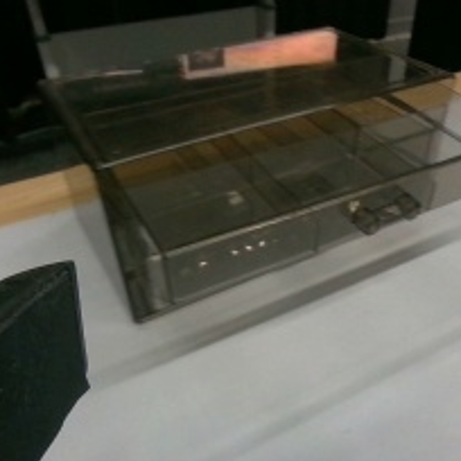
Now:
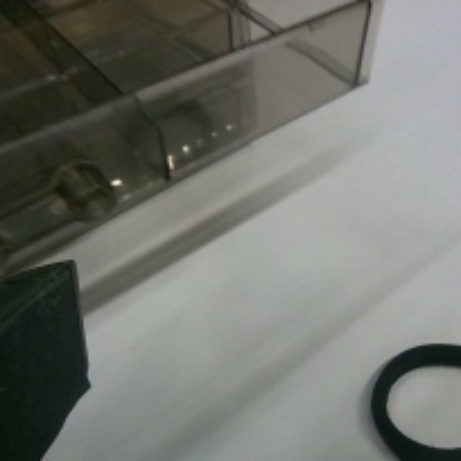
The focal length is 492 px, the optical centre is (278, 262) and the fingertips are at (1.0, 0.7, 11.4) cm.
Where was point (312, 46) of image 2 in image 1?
out of view
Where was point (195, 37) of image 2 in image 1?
[405, 145]
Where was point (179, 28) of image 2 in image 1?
[394, 139]
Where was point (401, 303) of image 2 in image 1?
out of view
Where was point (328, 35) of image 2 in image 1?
out of view
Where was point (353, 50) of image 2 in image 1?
out of view
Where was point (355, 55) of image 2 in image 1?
out of view
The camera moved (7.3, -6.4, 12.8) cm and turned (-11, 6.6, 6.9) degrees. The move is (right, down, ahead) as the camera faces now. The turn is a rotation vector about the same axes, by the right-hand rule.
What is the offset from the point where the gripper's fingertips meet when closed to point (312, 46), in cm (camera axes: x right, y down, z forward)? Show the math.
Same point in image 1: out of view, so can't triangulate
Depth by eye ~ 13.6 cm
Right of the camera = (x - centre x) * depth / focal length = (312 - 278) * 13.6 / 492 = 0.9 cm
Down from the camera = (y - centre y) * depth / focal length = (46 - 262) * 13.6 / 492 = -6.0 cm
From the fingertips = (right, down, depth) - fingertips = (0.9, -6.0, 13.6) - (1.0, 0.7, 11.4) = (-0.1, -6.7, 2.2) cm
Is that point where the fingertips would close? no
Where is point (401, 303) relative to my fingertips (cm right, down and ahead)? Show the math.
Same point in image 1: out of view, so can't triangulate
Depth by eye ~ 19.4 cm
Right of the camera = (x - centre x) * depth / focal length = (401 - 278) * 19.4 / 492 = 4.8 cm
Down from the camera = (y - centre y) * depth / focal length = (303 - 262) * 19.4 / 492 = 1.6 cm
From the fingertips = (right, down, depth) - fingertips = (4.8, 1.6, 19.4) - (1.0, 0.7, 11.4) = (3.8, 0.9, 8.0) cm
Is that point where the fingertips would close? no
